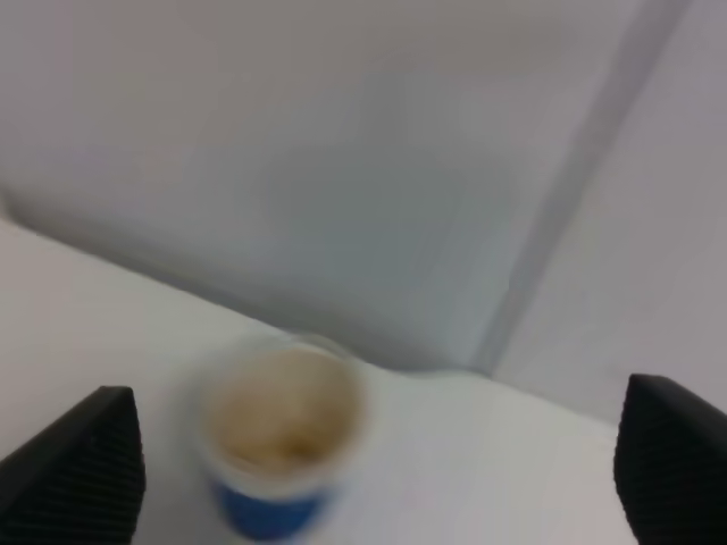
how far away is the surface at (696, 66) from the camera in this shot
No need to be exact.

0.30 m

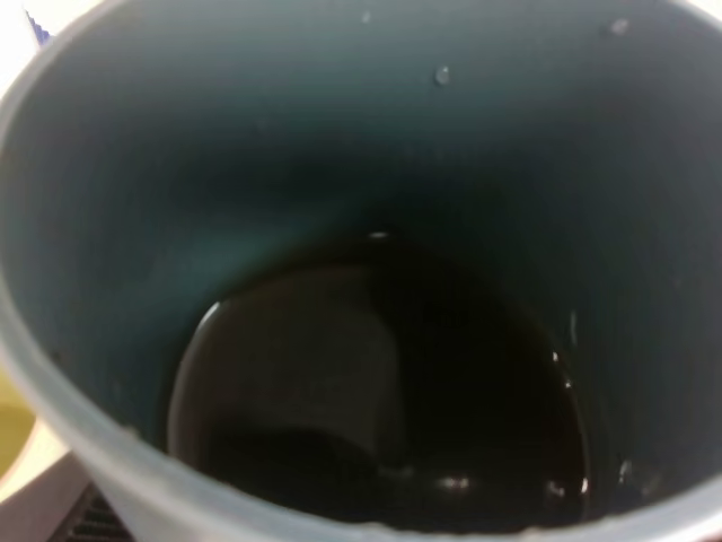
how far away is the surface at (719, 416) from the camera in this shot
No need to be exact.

0.10 m

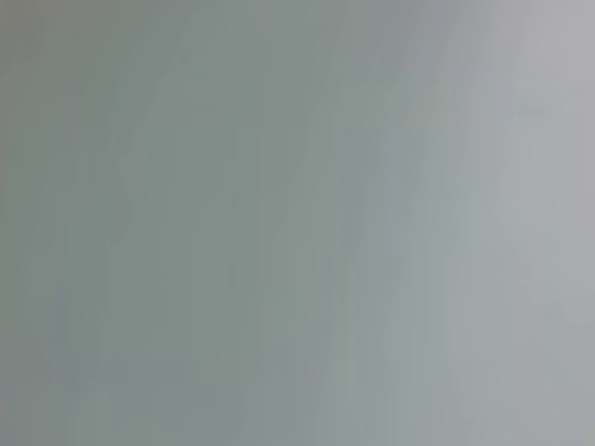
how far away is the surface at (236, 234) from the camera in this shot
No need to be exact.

0.41 m

